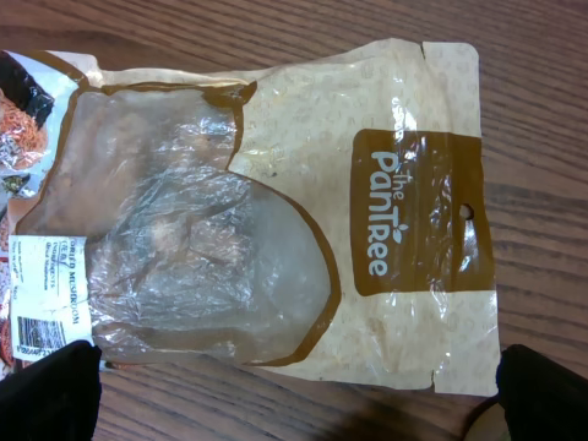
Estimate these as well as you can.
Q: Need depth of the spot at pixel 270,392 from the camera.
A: It's 18.4 cm away.
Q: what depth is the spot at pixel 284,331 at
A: Depth: 16.1 cm.
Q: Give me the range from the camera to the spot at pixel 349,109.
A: It's roughly 16.2 cm from the lens.
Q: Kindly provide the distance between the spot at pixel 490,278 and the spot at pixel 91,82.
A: That's roughly 18.7 cm.
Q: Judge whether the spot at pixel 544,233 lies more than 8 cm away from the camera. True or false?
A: True
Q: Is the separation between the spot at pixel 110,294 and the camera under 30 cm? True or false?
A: True
